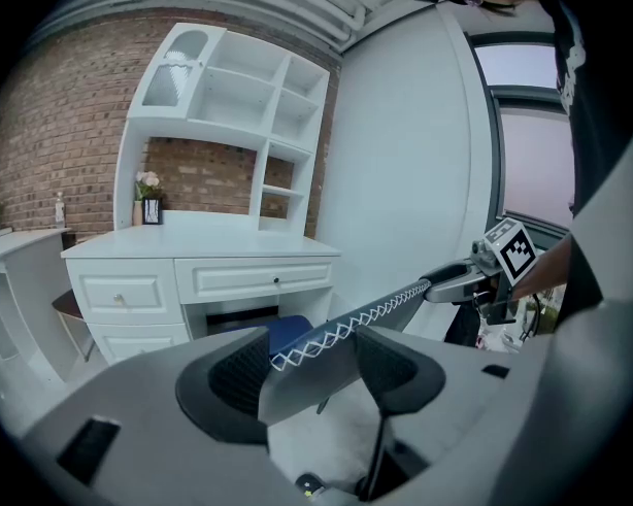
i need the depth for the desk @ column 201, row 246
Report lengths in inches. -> approx. 16.0 in
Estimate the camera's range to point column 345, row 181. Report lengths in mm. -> approx. 1062 mm
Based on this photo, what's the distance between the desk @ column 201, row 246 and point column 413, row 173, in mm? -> approx. 972 mm
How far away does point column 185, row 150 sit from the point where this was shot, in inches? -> approx. 25.4 in
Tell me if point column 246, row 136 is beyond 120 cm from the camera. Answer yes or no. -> no
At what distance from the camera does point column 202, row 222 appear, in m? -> approx. 0.778 m
